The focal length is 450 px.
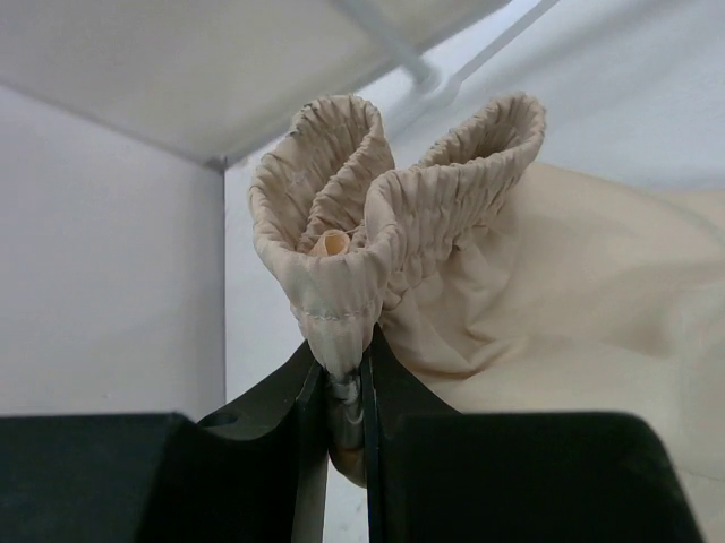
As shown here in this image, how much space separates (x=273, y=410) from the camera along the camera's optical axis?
3.12 inches

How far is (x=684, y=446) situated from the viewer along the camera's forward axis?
1.114ft

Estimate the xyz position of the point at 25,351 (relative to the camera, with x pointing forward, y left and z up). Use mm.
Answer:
(580, 445, -100)

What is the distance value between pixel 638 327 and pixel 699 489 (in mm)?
123

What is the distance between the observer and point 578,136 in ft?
1.506

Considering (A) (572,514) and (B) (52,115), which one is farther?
(B) (52,115)

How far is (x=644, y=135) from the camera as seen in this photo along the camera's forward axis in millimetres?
422

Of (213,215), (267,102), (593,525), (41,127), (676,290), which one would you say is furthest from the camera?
(213,215)

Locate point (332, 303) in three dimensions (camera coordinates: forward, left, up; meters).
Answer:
(0.097, 0.007, -0.006)

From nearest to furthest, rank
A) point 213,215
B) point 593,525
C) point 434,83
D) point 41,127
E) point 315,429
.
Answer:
point 593,525 < point 315,429 < point 434,83 < point 41,127 < point 213,215

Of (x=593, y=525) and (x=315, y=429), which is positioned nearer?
(x=593, y=525)

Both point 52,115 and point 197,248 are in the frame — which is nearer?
point 52,115

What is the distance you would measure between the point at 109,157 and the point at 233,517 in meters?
0.806

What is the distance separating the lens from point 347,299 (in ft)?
0.319

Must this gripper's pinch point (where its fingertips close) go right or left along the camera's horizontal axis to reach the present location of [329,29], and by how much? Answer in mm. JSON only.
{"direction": "left", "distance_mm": 43}

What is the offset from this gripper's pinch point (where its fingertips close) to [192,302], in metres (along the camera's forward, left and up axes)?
(0.640, 0.300, -0.030)

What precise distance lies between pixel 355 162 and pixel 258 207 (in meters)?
0.033

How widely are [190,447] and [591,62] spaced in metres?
0.546

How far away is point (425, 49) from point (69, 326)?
2.058 ft

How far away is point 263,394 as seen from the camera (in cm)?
8.9

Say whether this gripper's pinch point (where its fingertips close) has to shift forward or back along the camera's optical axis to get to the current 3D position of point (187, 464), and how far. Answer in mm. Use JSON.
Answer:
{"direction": "back", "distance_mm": 111}

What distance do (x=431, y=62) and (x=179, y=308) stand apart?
557 mm

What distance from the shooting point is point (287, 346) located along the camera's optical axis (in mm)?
672

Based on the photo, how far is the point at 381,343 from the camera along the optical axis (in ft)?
0.404

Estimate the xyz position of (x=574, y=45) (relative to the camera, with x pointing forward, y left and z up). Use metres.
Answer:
(0.475, -0.225, 0.246)

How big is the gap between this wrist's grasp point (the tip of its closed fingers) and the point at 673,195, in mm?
376

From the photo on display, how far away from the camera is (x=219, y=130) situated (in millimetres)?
836
